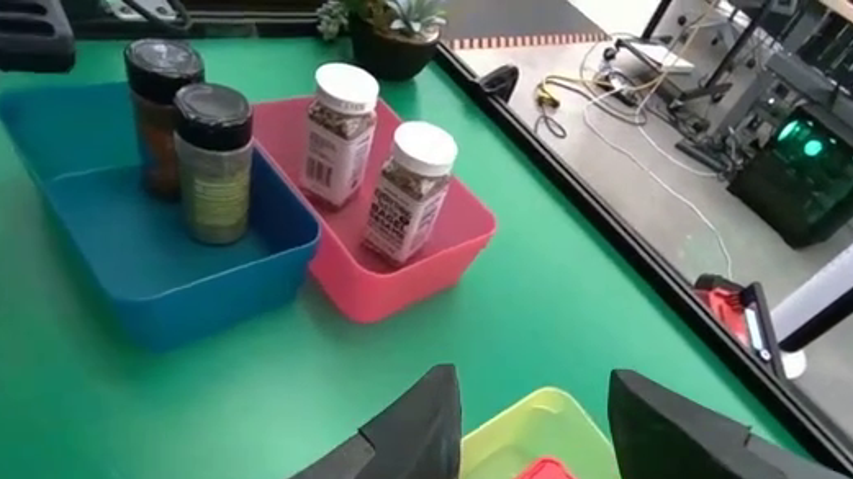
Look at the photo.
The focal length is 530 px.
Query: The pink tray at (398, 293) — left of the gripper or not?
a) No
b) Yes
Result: b
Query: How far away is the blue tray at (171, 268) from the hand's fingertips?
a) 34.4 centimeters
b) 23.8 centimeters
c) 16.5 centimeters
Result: a
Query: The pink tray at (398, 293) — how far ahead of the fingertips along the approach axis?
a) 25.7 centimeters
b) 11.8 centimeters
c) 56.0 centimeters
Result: a
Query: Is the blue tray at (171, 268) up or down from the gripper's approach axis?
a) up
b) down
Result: b
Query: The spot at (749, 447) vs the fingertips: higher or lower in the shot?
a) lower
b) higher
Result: a
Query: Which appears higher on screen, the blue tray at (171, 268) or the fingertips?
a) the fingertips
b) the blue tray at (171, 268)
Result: b
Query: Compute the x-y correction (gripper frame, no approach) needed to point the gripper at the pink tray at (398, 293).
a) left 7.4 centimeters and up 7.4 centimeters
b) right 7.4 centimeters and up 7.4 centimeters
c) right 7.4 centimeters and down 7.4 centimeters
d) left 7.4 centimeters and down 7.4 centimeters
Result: d
